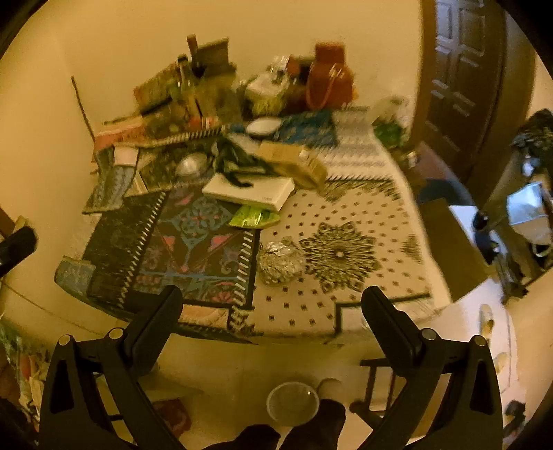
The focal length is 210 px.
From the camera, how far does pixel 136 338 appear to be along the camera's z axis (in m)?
0.07

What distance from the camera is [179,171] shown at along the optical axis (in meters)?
0.41

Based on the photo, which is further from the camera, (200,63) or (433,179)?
(433,179)

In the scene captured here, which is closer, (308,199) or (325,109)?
(308,199)

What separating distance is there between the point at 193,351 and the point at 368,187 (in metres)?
0.97

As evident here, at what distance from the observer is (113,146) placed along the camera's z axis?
0.46 meters

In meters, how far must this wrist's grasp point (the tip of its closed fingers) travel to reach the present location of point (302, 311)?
0.12

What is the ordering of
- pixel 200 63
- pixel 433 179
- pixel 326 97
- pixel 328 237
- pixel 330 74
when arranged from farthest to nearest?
pixel 433 179
pixel 200 63
pixel 326 97
pixel 330 74
pixel 328 237

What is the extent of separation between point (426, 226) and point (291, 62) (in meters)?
0.59

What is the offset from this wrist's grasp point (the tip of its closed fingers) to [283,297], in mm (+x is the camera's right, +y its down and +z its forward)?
(15, 46, 114)

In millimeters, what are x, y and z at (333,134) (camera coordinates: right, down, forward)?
(135, -202, 408)

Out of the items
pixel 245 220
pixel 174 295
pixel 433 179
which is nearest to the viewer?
pixel 174 295

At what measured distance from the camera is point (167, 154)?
47.0cm

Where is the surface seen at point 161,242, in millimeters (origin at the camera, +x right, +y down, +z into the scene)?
(-187, 24, 329)

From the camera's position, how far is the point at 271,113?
1.513 ft

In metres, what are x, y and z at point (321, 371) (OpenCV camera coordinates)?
(0.212, 0.587, 0.715)

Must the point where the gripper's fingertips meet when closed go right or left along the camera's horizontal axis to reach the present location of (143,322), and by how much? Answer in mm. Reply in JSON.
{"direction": "left", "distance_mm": 56}

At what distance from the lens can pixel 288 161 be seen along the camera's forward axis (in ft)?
0.99

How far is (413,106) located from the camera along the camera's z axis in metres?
0.61

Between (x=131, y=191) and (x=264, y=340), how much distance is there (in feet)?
1.49

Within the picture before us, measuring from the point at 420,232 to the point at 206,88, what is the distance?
547 millimetres

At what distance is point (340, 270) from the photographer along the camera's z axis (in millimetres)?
248

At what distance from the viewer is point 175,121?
46.5 cm

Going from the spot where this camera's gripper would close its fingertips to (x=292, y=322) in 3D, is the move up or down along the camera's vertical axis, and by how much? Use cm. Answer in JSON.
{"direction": "down", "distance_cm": 7.1}

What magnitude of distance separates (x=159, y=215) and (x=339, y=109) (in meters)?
0.43

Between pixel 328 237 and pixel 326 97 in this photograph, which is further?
pixel 326 97

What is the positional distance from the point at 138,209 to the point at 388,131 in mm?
763
